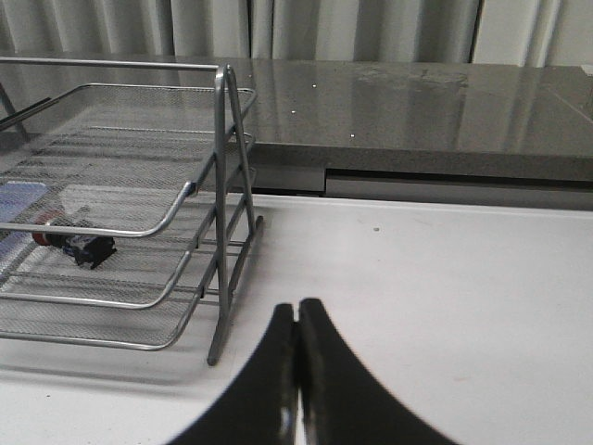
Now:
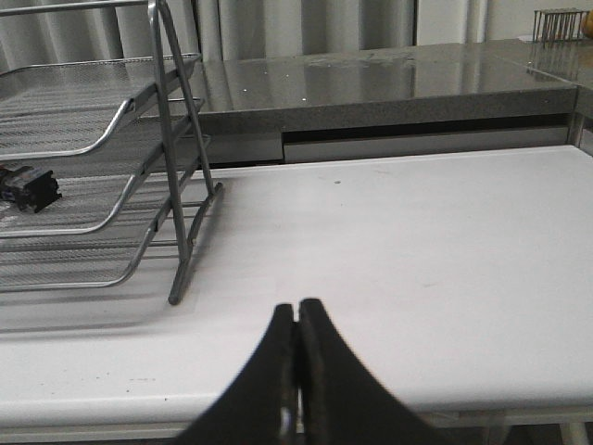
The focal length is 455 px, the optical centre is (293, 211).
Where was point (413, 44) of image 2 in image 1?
[470, 59]
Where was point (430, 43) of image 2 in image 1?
[488, 61]
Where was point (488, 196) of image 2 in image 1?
[529, 270]
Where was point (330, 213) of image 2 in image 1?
[367, 269]
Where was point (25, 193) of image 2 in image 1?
[84, 252]
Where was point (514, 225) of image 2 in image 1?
[552, 314]
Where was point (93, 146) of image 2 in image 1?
[152, 231]
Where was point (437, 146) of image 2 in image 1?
[482, 198]
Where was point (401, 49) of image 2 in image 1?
[456, 67]
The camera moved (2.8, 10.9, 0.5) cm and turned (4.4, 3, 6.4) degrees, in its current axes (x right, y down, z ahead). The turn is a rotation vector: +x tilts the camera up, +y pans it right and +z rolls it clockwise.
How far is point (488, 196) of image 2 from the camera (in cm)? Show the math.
Match in image 1: (529, 270)
Lens distortion: small
With the camera's turn undone = (529, 270) rotated by (-4.4, -3, -6.4) degrees = (509, 279)
Disparity in y = 279 − 196 = 83 px
Pixels from centre = 279 − 211 = 68 px
Depth = (focal length × move down − pixels from centre × move ahead) / disparity = (455 × 10.9 − 68 × 0.5) / 83 = (4959.5 − 34) / 83 = 4925.5 / 83 = 59.3 cm
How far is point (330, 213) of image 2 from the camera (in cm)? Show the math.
Match in image 1: (367, 269)
Lens distortion: small
With the camera's turn undone = (367, 269) rotated by (-4.4, -3, -6.4) degrees = (351, 297)
Disparity in y = 297 − 213 = 84 px
Pixels from centre = 297 − 211 = 86 px
Depth = (focal length × move down − pixels from centre × move ahead) / disparity = (455 × 10.9 − 86 × 0.5) / 84 = (4959.5 − 43) / 84 = 4916.5 / 84 = 58.5 cm
